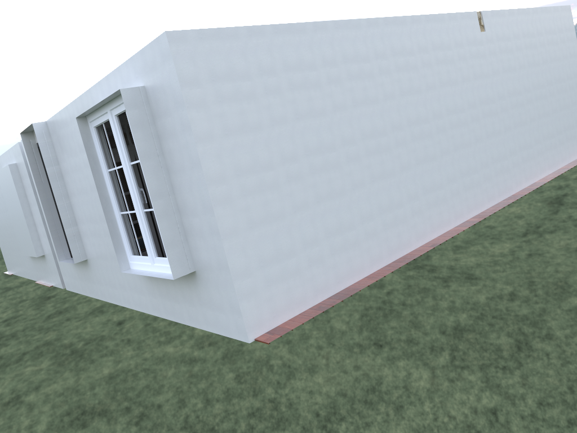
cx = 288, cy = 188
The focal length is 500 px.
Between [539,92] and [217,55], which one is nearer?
[217,55]

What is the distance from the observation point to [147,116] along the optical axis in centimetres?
507

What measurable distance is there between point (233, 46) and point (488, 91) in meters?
4.79

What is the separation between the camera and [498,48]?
27.0 feet

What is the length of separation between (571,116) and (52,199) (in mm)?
9914

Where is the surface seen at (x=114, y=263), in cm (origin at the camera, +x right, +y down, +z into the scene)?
(-252, 108, 721)

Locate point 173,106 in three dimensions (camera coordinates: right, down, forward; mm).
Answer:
(-1087, -780, 4728)

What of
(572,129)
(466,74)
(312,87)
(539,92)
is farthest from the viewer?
(572,129)

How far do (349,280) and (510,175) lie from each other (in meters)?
4.02

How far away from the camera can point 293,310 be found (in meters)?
5.16

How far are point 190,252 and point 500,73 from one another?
599 centimetres

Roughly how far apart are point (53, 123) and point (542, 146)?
8.30 metres

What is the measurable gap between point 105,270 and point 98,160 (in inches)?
85.8

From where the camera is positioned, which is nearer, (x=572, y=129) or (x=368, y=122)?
(x=368, y=122)

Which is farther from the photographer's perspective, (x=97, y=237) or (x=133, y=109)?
(x=97, y=237)

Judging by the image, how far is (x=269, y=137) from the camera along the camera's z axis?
16.9ft

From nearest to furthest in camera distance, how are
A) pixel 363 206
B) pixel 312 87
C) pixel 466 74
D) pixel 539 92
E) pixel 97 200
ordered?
pixel 312 87
pixel 363 206
pixel 97 200
pixel 466 74
pixel 539 92

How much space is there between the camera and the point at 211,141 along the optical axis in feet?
15.4

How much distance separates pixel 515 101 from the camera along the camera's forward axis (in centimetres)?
846

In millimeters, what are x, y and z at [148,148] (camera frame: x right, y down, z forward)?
(-1418, -405, 5051)

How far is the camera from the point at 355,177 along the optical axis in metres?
5.88

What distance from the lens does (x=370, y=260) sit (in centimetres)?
593

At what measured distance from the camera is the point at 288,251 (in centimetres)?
517
